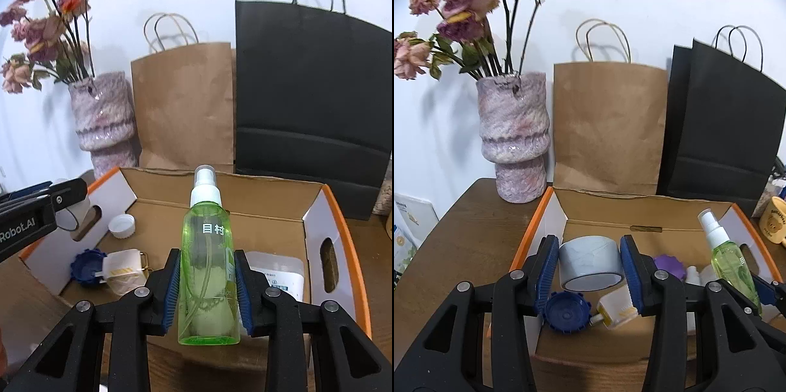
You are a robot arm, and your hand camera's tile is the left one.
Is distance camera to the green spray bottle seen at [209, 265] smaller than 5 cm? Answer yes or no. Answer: No
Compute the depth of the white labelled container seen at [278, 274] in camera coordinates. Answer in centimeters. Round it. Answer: 15
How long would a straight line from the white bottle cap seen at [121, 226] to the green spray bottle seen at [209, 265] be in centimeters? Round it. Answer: 21
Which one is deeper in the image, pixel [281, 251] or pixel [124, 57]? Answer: pixel [124, 57]
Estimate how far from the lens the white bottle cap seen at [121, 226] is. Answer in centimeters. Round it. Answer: 27
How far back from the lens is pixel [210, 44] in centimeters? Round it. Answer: 25
